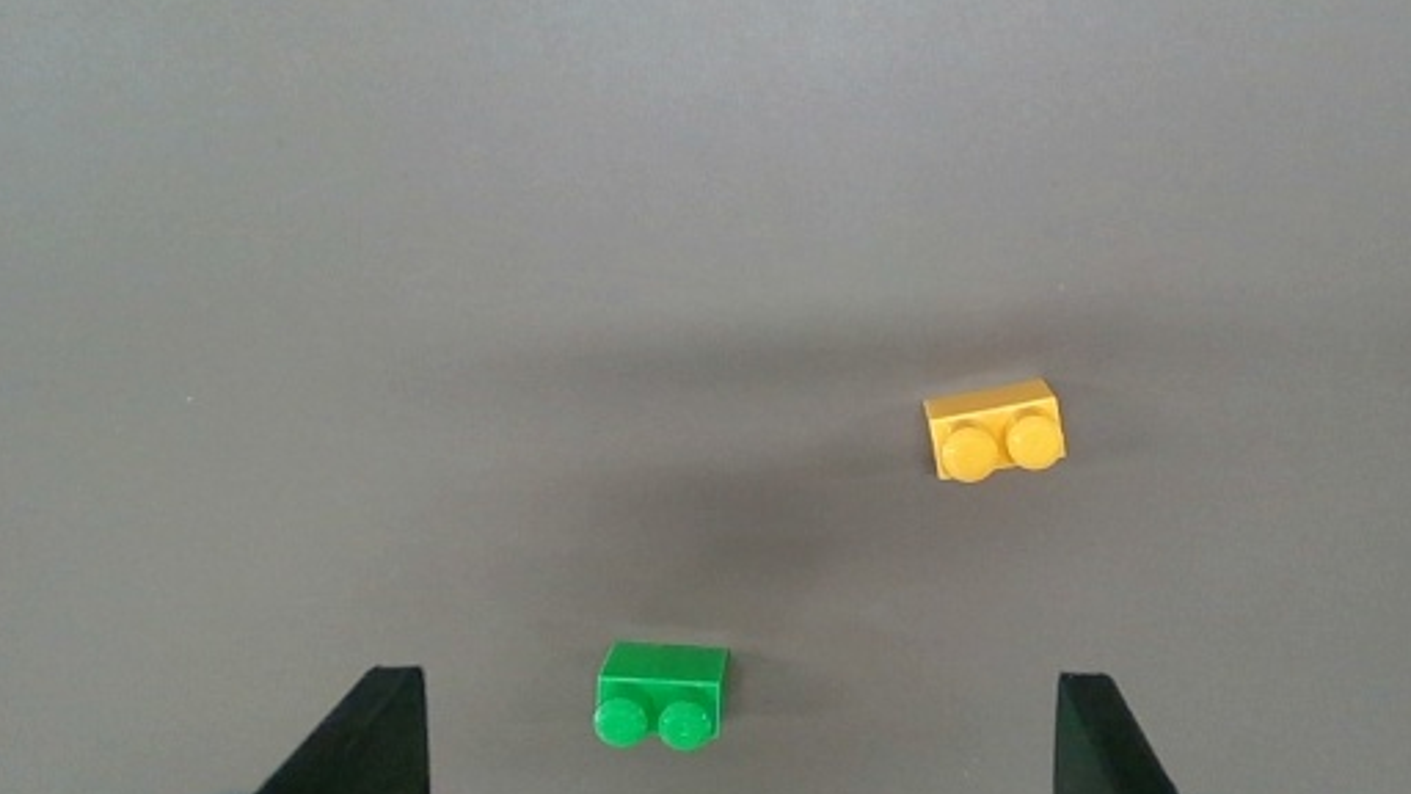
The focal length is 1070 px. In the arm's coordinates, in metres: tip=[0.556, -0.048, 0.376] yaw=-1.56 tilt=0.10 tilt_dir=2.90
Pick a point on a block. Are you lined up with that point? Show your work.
Block: pixel (990, 431)
Where the gripper would land: (812, 275)
Offset right in the picture ≈ 0.085 m
Offset up in the picture ≈ -0.069 m
Picture right, in the arm's axes = (cos(yaw), sin(yaw)) = (cos(-1.56), sin(-1.56)) = (0.011, -1.000)
Picture up, in the arm's axes = (-sin(yaw), cos(yaw)) = (1.000, 0.011)
Move = offset right × picture right + offset up × picture up = 0.085 × (0.011, -1.000) + (-0.069) × (1.000, 0.011) = (-0.068, -0.086) m
New position = tip + move = (0.556, -0.048) + (-0.068, -0.086) = (0.488, -0.134) m
Distance to move = √((-0.068)² + (-0.086)²) = 0.110 m
Lined up (within 0.02 m)? 0.110 ≥ 0.02, so no
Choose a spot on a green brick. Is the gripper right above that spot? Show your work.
Green brick: pixel (654, 687)
Where the gripper would land: (812, 275)
Offset right in the picture ≈ -0.083 m
Offset up in the picture ≈ -0.204 m
Picture right, in the arm's axes = (cos(yaw), sin(yaw)) = (cos(-1.56), sin(-1.56)) = (0.011, -1.000)
Picture up, in the arm's axes = (-sin(yaw), cos(yaw)) = (1.000, 0.011)
Move = offset right × picture right + offset up × picture up = -0.083 × (0.011, -1.000) + (-0.204) × (1.000, 0.011) = (-0.205, 0.081) m
New position = tip + move = (0.556, -0.048) + (-0.205, 0.081) = (0.351, 0.033) m
Distance to move = √((-0.205)² + 0.081²) = 0.220 m
Lined up (within 0.02 m)? 0.220 ≥ 0.02, so no
